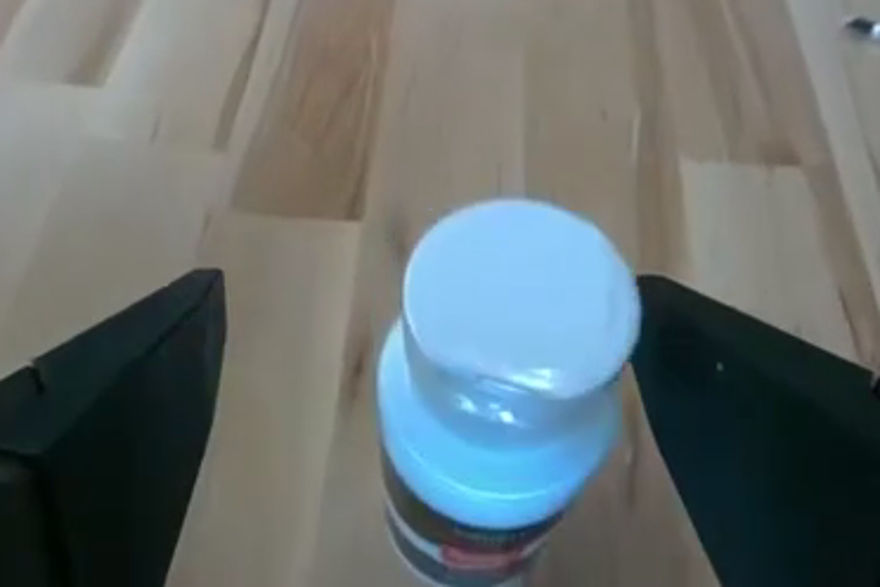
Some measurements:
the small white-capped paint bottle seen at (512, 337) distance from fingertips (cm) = 2.5
